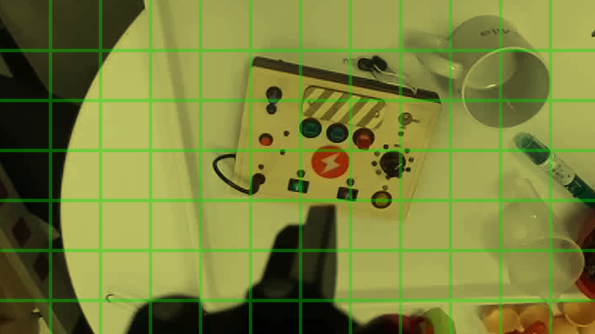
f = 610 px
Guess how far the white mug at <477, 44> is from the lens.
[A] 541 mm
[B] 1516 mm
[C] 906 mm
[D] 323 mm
[A] 541 mm
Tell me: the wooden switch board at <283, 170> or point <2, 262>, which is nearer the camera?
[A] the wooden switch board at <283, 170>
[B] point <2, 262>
[A] the wooden switch board at <283, 170>
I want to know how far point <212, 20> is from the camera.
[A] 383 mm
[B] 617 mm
[B] 617 mm
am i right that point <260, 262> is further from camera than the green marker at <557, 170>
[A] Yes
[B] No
[A] Yes
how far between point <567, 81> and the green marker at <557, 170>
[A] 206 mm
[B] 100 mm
[B] 100 mm
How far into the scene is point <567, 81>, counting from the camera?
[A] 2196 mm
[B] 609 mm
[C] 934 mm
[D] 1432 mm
[B] 609 mm
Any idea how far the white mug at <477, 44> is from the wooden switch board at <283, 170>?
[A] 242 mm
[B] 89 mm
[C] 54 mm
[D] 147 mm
[A] 242 mm
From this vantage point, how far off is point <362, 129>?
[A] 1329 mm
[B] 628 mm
[B] 628 mm
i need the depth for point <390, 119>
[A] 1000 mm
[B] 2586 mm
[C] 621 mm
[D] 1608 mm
[C] 621 mm
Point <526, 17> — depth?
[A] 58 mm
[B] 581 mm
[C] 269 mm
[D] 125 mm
[B] 581 mm
